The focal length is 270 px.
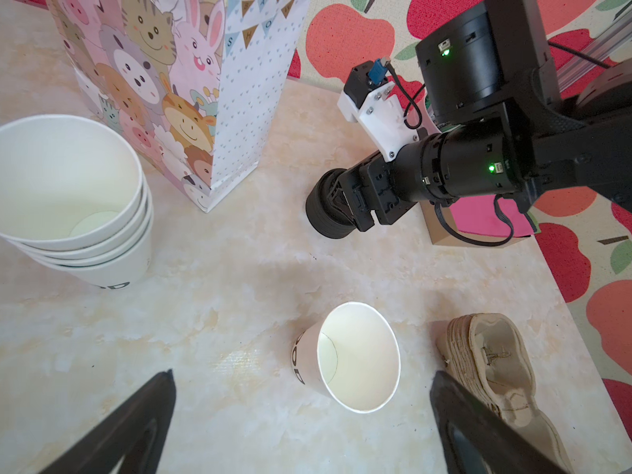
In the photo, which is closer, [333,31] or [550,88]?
[550,88]

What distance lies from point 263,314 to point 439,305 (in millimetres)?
298

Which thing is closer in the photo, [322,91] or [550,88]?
[550,88]

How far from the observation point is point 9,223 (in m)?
0.160

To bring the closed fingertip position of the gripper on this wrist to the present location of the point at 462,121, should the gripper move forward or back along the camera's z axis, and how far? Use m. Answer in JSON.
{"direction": "forward", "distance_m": 0.089}

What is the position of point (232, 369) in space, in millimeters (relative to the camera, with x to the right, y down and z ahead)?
(-94, 139, 294)

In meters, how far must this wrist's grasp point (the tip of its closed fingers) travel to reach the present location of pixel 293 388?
0.248

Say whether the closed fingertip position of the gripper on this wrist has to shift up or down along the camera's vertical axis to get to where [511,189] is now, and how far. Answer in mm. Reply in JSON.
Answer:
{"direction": "up", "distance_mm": 79}

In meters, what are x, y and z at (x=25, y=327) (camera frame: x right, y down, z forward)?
(-0.272, 0.080, 0.235)

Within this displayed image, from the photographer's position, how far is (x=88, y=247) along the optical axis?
16.2cm

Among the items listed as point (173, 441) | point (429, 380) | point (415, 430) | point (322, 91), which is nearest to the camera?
point (173, 441)

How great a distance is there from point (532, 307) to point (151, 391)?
67.7cm

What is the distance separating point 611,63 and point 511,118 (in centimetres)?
73.1

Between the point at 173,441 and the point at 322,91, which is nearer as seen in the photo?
the point at 173,441

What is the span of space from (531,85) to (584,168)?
0.172 feet

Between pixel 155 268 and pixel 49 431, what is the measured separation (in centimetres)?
15.2

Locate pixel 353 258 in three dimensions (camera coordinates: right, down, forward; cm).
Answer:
(5.7, 3.1, 42.0)

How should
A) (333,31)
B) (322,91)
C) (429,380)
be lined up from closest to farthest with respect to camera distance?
(429,380)
(333,31)
(322,91)

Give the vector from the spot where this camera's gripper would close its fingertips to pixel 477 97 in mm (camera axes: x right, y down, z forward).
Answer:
(106, -131, 75)

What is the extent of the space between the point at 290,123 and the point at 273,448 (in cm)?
44.7

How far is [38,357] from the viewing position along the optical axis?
0.761 ft

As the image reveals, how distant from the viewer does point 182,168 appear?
0.305m

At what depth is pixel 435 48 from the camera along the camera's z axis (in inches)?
6.64

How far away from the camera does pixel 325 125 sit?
513 mm

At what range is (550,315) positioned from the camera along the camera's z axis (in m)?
0.568

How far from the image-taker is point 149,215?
205 millimetres

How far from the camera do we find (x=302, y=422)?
0.998 ft
